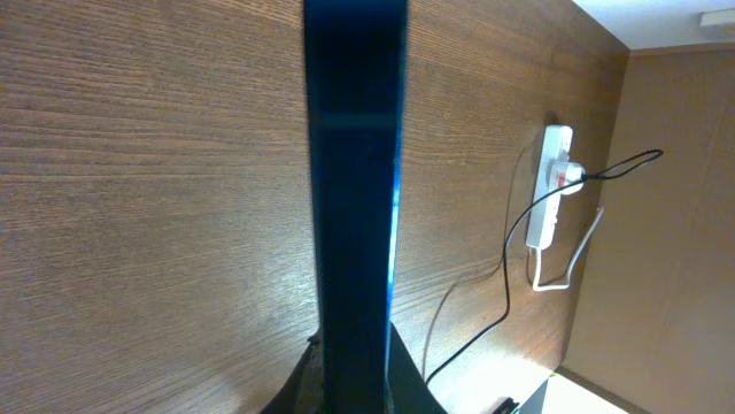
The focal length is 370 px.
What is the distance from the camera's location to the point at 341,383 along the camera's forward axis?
0.062m

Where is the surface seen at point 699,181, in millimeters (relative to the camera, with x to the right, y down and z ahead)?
(686, -55, 763)

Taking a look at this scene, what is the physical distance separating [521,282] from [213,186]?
58.5 cm

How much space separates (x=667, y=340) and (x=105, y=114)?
1.094 metres

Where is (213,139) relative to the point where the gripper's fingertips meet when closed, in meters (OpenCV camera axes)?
(-0.101, -0.078, 0.149)

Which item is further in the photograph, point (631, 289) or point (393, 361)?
point (631, 289)

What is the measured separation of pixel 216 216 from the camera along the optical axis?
25.6 centimetres

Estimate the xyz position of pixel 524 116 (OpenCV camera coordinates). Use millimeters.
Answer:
(229, -133, 545)

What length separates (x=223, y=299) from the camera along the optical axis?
272 mm

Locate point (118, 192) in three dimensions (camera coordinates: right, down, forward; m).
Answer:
(-0.144, -0.009, 0.213)

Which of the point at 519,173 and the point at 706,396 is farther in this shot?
the point at 706,396

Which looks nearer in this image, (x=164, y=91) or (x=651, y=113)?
(x=164, y=91)

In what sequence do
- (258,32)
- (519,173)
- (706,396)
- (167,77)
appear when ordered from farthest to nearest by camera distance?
(706,396), (519,173), (258,32), (167,77)

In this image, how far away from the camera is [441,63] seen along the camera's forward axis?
1.281 ft

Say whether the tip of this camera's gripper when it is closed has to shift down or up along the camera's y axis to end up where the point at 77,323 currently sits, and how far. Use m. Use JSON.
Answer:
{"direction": "down", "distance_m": 0.033}

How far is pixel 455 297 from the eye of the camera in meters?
0.511

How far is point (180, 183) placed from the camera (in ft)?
0.773

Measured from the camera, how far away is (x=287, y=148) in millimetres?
284

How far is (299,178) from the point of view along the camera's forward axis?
0.974 feet

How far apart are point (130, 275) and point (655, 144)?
3.256 feet

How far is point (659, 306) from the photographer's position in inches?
32.92

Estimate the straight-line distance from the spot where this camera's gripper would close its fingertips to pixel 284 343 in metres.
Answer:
0.249

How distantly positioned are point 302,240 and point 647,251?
2.874 ft

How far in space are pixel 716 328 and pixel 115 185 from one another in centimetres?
106.7

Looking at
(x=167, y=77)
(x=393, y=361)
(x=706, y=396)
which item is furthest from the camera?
(x=706, y=396)

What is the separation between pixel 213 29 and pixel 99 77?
7.1cm

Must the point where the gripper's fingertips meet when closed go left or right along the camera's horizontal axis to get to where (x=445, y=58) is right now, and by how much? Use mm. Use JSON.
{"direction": "right", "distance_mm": 82}
